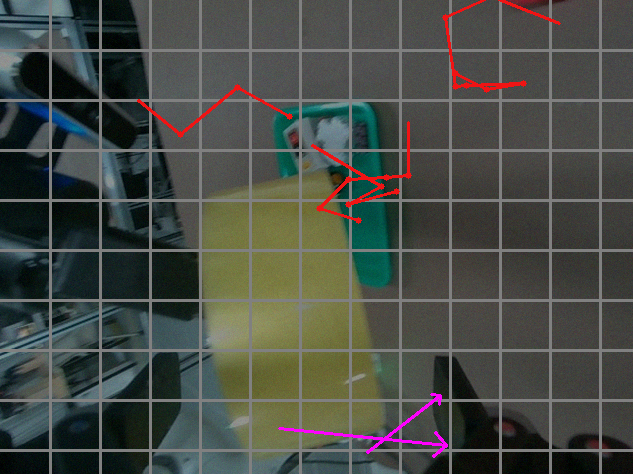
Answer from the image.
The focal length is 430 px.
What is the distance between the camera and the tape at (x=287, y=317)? ~13.4 centimetres.
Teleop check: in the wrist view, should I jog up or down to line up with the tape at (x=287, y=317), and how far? Up 2.9 centimetres.
